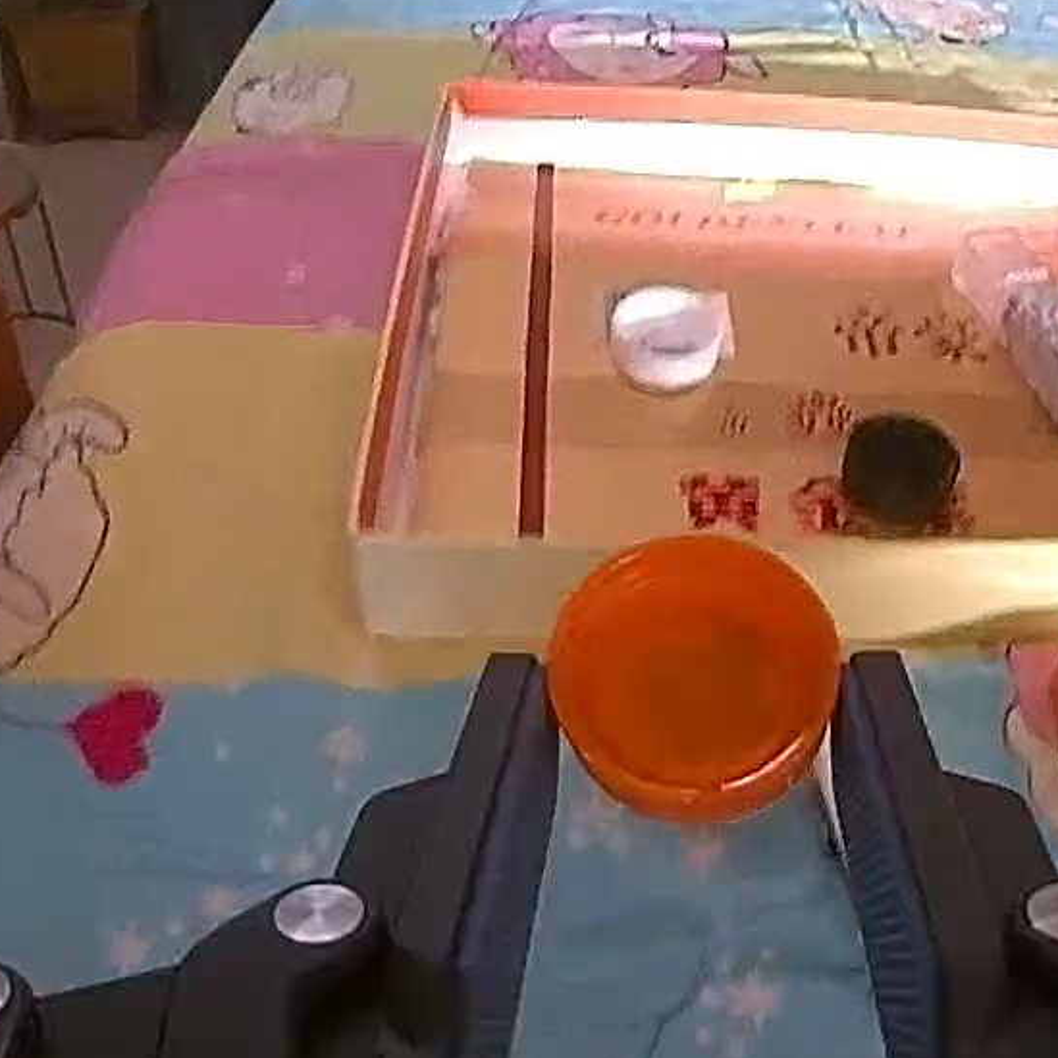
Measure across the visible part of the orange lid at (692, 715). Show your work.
Physical size: about 3.0 cm
Endpoints: (692, 534), (692, 819)
Size in the image = 819 - 534 = 285 px
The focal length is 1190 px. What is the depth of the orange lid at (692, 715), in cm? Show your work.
Depth = focal length * physical size / size in the image = 1190 * 3.0 / 285 = 12.5 cm
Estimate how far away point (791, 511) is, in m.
0.299
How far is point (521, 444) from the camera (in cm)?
30.4
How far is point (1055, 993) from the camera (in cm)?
7.3
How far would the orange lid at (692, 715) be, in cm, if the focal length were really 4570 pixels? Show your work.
Depth = focal length * physical size / size in the image = 4570 * 3.0 / 285 = 48.1 cm
